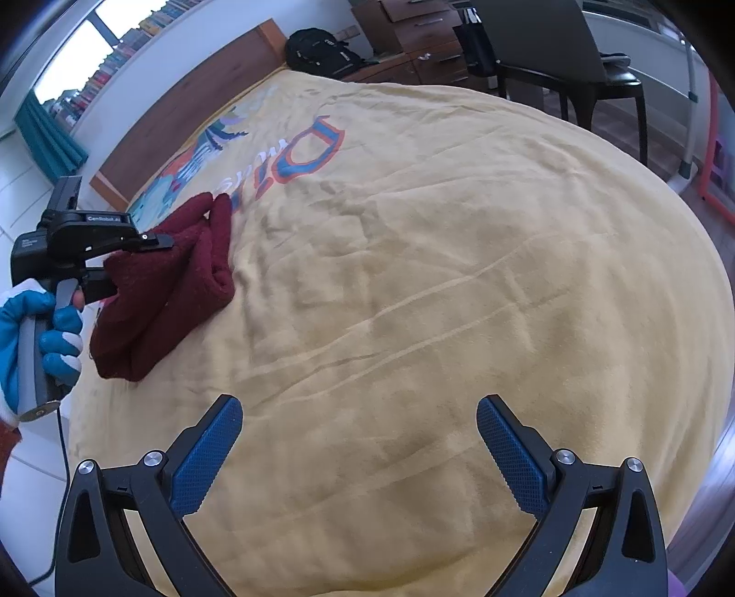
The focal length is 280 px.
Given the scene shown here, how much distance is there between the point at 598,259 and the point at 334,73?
160.9 cm

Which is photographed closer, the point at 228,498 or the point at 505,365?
the point at 505,365

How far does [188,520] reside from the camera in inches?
6.43

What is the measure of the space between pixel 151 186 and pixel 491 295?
1753 millimetres

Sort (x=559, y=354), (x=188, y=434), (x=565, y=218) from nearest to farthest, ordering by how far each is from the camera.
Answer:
1. (x=188, y=434)
2. (x=559, y=354)
3. (x=565, y=218)

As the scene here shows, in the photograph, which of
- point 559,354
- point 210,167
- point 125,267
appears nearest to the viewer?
point 559,354

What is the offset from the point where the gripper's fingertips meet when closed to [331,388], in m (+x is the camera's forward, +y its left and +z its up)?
(0.046, 0.021, -0.011)

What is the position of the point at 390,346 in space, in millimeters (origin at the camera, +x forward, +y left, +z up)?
(172, -17, -20)

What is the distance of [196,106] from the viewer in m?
1.131

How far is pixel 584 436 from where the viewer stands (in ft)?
0.303

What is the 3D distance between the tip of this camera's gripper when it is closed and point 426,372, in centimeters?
4.2

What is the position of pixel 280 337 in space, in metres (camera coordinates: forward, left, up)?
(0.212, 0.064, -0.018)

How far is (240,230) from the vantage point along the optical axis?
334 millimetres

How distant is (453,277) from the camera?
173mm

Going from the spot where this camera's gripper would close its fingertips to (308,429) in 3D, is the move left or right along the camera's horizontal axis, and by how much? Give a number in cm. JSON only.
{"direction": "left", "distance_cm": 3.6}

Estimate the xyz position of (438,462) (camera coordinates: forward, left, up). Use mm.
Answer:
(127, -38, -76)

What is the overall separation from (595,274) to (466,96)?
0.349m

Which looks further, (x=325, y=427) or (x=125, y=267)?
(x=125, y=267)

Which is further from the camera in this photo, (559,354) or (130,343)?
(130,343)

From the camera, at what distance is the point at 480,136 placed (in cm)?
23.8

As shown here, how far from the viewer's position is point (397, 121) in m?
0.330

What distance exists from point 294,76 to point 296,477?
62.44 inches

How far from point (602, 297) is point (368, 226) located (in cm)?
18.1

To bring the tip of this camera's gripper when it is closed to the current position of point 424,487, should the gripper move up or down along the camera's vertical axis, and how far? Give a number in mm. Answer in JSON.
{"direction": "down", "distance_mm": 53}

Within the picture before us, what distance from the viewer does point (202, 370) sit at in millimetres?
233

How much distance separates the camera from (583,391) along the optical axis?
0.337 feet

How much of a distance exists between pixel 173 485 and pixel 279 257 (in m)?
0.229
